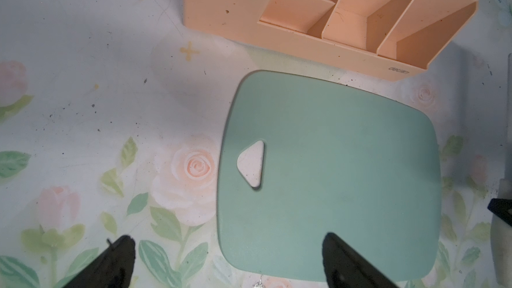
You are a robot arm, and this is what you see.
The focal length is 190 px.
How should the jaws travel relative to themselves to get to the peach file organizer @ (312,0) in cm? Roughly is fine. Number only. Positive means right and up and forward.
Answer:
+9, +10, +18
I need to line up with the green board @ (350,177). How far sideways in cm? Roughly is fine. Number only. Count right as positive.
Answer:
+17
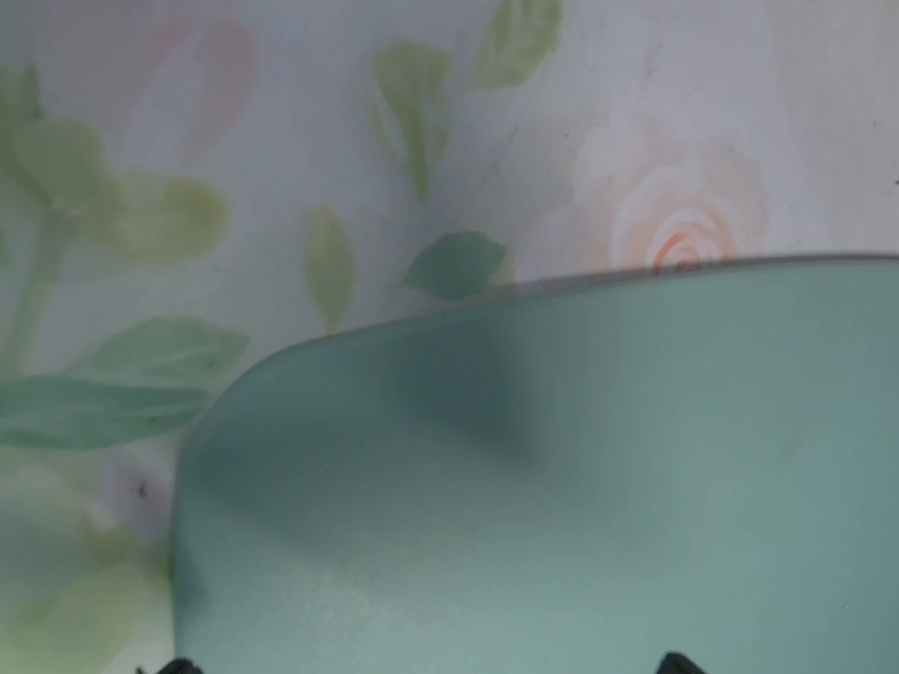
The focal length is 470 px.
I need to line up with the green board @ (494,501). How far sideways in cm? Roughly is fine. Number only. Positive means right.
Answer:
+2
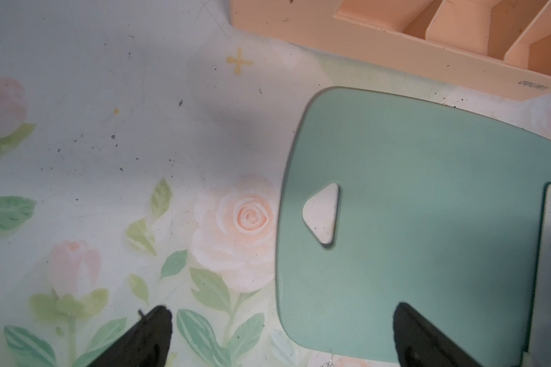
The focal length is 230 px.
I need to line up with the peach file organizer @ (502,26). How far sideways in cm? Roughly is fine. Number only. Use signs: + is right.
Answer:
+20
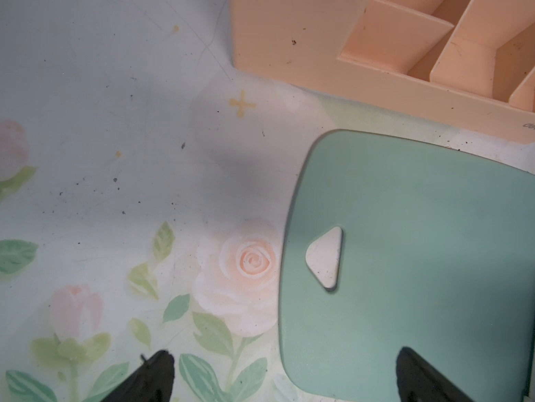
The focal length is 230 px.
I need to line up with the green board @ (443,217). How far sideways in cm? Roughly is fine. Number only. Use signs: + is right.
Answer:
+16
